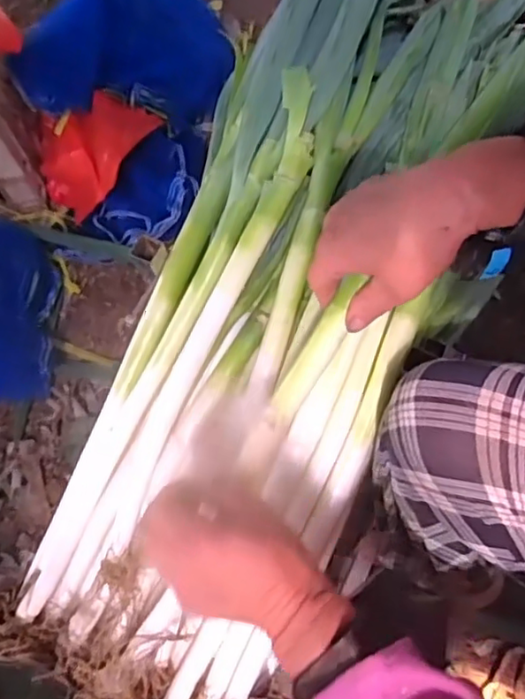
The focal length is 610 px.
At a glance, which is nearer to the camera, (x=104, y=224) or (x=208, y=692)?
(x=208, y=692)

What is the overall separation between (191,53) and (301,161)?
79.2 cm

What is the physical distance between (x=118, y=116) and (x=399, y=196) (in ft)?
2.886

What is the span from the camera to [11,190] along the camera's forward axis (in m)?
1.113

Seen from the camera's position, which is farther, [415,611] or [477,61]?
[415,611]

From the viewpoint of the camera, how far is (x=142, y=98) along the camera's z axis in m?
1.158

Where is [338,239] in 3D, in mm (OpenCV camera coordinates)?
(47, -68, 369)

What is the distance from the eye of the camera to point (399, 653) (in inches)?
13.24

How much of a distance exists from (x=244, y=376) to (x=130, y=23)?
842 mm

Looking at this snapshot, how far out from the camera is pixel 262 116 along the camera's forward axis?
1.810 ft

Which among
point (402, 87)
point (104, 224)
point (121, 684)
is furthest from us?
point (104, 224)

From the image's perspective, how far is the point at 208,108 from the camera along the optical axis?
1.240 meters

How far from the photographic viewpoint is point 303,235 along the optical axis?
54.8 centimetres

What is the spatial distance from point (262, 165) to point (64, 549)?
39.4cm

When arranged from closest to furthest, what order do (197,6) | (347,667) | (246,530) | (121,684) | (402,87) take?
(347,667) < (246,530) < (121,684) < (402,87) < (197,6)

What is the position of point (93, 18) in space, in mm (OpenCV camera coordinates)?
(-291, -575, 1054)

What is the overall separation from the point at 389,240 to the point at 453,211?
39 mm

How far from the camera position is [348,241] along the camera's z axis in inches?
14.30

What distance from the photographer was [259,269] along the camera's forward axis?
0.565 meters

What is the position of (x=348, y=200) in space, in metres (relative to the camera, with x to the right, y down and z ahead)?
(0.053, -0.092, 0.369)

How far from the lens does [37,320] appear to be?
103.9 centimetres

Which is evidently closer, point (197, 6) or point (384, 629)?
point (384, 629)

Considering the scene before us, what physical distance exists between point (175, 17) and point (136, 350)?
33.93 inches
